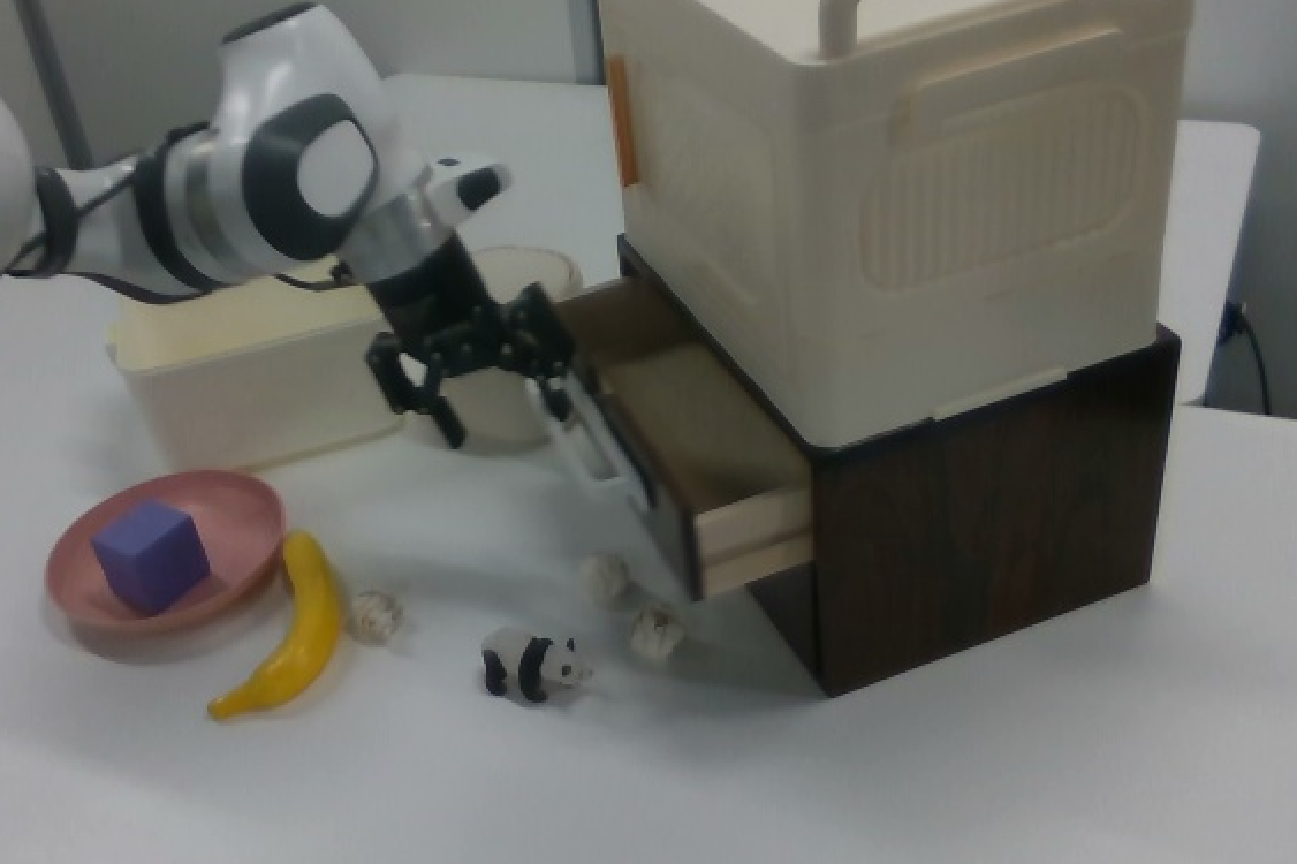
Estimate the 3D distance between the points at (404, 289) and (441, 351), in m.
0.070
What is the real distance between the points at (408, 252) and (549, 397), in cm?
15.8
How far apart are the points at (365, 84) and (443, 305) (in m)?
0.158
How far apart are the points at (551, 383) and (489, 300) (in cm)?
7.6
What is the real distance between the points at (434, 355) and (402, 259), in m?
0.096
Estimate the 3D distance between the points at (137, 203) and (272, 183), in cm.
10.0
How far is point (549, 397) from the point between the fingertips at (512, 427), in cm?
5.4
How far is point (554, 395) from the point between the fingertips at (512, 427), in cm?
5.5
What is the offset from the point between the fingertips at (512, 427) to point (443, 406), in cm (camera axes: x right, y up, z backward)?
-5.2, 1.6, -0.4
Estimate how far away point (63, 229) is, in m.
0.817
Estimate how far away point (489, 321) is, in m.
0.980
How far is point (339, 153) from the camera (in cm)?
84.1
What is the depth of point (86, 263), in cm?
84.0
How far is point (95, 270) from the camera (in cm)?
85.6
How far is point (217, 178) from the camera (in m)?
0.812
